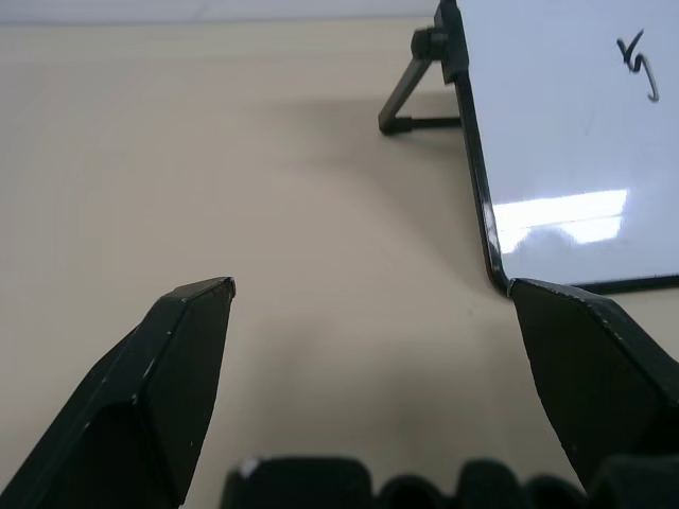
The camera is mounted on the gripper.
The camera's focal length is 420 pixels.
Q1. how about the spot at (493, 281), is it farther than 400 mm from the camera
a) No b) Yes
A1. a)

Q2. how about the spot at (519, 250), is it farther than 200 mm from the camera
a) Yes b) No
A2. b)

Q3. how about the spot at (642, 334), is it farther than 120 mm from the camera
a) Yes b) No
A3. b)

Q4. how about the spot at (651, 370), is it farther than 38 mm from the camera
a) No b) Yes
A4. b)

Q5. how about the spot at (481, 51), is it farther than 300 mm from the camera
a) Yes b) No
A5. b)

Q6. how about the spot at (524, 165), is it farther than 70 mm from the camera
a) No b) Yes
A6. b)

Q7. Find the distance between the spot at (434, 240) and the spot at (519, 250).
a) 17 mm b) 8 mm c) 35 mm d) 73 mm
A7. c)

Q8. Find the distance between the spot at (434, 240) and the camera.
a) 176 mm b) 120 mm c) 259 mm
A8. a)

